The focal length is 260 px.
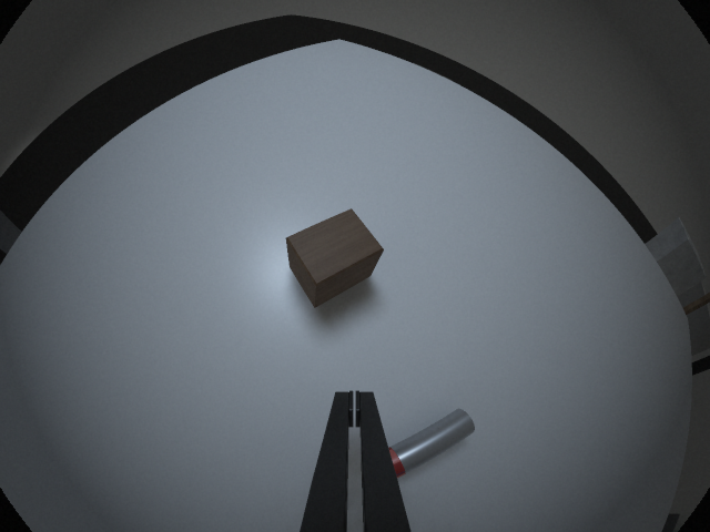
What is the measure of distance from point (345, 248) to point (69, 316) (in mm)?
251

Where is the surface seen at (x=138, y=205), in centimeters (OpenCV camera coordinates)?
(-20.8, -5.8, 18.4)

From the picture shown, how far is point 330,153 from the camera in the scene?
0.247m

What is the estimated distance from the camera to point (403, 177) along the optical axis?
24.7 cm

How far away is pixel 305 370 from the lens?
6.03 inches

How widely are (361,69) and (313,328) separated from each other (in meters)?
0.452

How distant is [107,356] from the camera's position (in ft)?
0.405

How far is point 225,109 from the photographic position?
267 millimetres

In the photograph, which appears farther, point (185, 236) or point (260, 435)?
point (185, 236)

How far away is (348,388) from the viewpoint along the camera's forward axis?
0.152 meters

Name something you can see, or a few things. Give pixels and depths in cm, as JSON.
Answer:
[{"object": "battery", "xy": [430, 441], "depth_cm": 12.5}, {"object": "block", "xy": [333, 256], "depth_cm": 14.7}]

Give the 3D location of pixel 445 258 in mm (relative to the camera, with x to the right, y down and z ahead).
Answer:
(76, -6, 210)

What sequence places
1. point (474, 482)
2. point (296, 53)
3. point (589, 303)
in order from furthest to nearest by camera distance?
point (296, 53) > point (589, 303) > point (474, 482)

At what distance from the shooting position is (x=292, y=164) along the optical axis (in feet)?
0.760

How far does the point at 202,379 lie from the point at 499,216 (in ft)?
1.005

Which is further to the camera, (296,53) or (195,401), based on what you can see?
(296,53)

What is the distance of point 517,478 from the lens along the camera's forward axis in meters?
0.129

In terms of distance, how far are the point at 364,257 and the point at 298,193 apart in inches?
4.07
